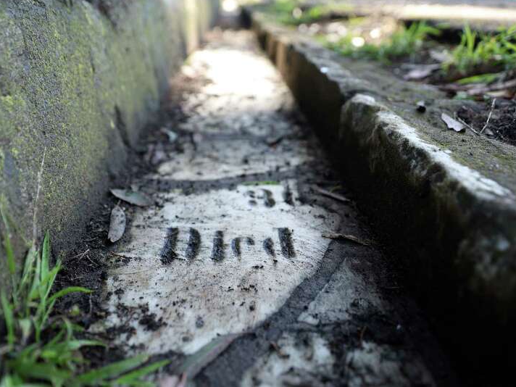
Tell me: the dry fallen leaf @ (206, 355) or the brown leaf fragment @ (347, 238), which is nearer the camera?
the dry fallen leaf

